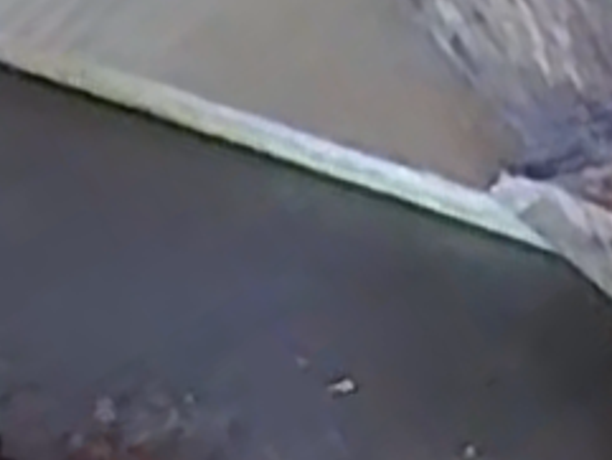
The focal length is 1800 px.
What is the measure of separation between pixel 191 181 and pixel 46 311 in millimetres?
53

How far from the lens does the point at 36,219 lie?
479 millimetres

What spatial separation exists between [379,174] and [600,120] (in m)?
0.059

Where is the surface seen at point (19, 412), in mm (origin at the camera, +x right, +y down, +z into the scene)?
(-66, 42, 432)

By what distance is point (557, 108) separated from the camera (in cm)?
46.3

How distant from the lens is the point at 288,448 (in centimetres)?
41.4

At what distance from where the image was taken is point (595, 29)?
0.467 m

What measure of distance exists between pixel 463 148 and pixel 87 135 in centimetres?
10.1

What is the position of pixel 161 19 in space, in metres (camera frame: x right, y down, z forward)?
(-0.040, -0.059, 0.509)

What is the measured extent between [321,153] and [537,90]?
5.9 cm

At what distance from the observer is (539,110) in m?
0.469

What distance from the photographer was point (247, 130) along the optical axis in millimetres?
481

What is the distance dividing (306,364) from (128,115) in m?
0.100

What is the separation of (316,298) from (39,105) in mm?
104

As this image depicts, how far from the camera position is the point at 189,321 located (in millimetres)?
446

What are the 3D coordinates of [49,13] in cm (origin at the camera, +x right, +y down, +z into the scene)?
(-7.2, -6.1, 51.9)

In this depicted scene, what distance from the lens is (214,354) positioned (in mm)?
437

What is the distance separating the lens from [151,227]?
0.473 m
